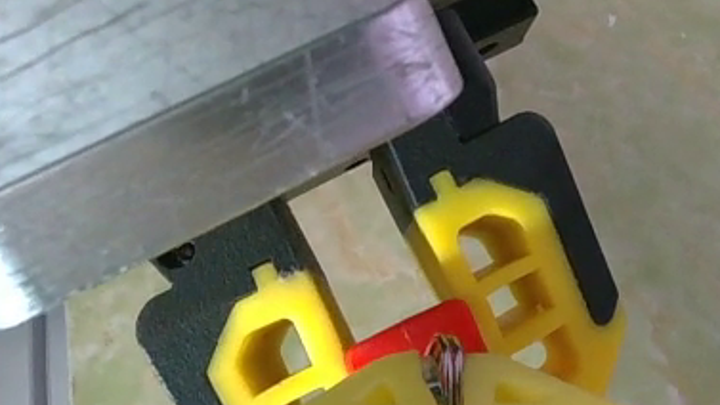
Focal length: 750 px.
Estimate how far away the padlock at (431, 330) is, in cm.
11.9
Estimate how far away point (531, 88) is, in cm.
45.5
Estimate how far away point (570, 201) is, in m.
0.123
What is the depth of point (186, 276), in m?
0.111
